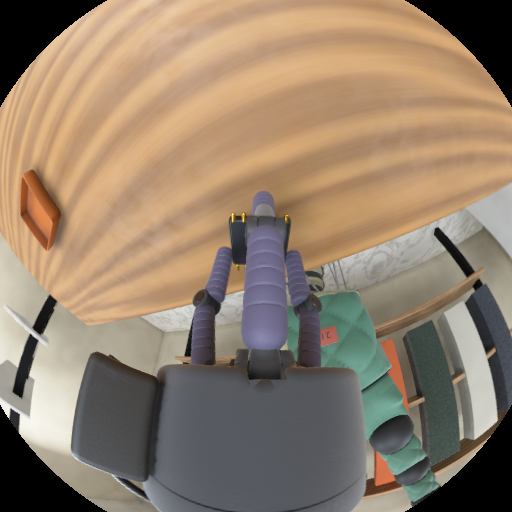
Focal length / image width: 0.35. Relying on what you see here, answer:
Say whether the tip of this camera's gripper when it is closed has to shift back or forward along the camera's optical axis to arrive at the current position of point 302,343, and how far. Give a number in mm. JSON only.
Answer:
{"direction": "back", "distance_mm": 40}

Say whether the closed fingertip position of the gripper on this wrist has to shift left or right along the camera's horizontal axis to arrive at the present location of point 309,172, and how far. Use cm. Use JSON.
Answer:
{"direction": "right", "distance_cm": 4.1}

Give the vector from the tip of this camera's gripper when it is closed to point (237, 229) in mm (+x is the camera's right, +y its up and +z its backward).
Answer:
(-16, 12, 6)

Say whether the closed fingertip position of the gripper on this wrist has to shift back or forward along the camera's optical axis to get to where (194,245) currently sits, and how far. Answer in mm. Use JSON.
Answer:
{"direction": "forward", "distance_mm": 60}

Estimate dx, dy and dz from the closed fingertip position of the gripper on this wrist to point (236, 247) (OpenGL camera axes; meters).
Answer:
(-0.018, 0.000, -0.006)

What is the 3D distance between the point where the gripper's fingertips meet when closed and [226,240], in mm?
65

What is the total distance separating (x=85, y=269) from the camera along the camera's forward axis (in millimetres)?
234

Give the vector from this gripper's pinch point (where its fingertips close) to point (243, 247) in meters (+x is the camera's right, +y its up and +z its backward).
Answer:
(-0.013, 0.000, -0.005)

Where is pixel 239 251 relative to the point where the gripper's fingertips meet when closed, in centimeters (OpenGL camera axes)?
(-1.6, -0.3, -0.8)

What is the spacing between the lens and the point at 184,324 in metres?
2.131

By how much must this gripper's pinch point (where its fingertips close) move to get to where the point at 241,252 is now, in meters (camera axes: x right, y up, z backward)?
(-0.015, -0.004, -0.009)

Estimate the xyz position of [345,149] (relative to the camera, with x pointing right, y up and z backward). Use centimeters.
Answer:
(7.4, 8.8, -11.6)

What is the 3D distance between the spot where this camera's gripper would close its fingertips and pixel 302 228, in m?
0.063

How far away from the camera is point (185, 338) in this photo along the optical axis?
2.150 meters

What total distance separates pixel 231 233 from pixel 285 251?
44mm

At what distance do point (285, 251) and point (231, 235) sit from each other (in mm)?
43

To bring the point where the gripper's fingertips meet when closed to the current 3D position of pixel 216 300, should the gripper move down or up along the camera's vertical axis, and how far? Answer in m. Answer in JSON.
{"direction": "down", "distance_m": 0.037}

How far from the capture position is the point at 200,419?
0.026 meters

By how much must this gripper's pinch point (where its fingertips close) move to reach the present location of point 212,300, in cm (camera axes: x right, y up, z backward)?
(-3.2, -3.6, 1.9)

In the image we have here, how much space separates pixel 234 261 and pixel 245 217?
0.044m
